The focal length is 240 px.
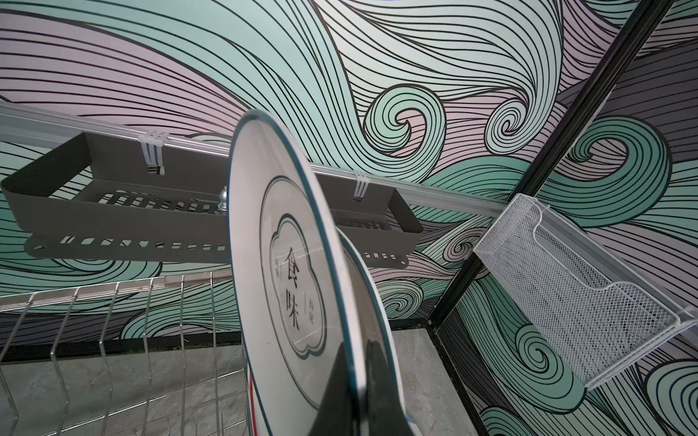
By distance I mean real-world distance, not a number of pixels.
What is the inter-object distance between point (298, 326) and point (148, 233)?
0.172 m

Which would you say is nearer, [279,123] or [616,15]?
[279,123]

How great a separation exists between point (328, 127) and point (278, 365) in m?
0.298

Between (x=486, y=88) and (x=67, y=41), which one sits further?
(x=486, y=88)

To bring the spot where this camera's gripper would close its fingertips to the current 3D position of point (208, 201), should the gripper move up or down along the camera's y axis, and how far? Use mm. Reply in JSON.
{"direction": "up", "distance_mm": 68}

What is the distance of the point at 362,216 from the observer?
42.6 cm

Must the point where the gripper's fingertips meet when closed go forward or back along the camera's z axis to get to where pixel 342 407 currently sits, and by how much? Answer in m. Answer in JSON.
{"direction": "back", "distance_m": 0.031}

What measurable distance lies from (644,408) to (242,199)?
2.019ft

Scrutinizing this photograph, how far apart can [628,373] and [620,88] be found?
0.446 meters

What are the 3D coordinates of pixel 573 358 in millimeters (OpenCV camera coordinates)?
(323, 203, 369)

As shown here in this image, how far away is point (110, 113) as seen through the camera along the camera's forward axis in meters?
0.294

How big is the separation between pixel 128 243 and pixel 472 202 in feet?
1.709

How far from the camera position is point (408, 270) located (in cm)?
62.2

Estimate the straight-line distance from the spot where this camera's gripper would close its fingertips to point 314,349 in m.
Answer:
0.065

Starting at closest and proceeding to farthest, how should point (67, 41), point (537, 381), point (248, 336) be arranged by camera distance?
point (248, 336), point (67, 41), point (537, 381)

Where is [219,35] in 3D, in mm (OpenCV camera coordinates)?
(-162, -194, 282)

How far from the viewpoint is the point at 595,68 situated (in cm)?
43.6

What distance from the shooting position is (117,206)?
20.3 cm

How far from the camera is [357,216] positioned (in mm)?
423

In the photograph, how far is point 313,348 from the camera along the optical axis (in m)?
0.149

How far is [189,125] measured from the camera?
0.323 meters

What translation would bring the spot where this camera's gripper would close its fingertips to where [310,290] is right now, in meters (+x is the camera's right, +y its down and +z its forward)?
(-0.028, -0.008, 0.052)

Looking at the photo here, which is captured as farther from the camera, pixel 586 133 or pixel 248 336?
pixel 586 133

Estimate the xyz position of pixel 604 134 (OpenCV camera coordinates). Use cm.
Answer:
(44.1, -13.5, 44.1)

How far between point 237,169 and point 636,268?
581 mm

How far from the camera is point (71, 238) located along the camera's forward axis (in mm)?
208

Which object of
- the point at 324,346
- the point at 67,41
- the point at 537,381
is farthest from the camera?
the point at 537,381
